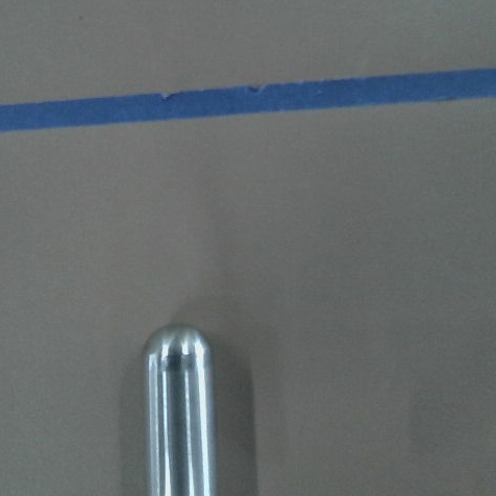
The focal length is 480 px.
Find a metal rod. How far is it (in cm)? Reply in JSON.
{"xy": [178, 354], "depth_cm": 16.8}
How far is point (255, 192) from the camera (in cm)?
17.2
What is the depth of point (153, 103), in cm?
17.5
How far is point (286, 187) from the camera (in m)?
0.17
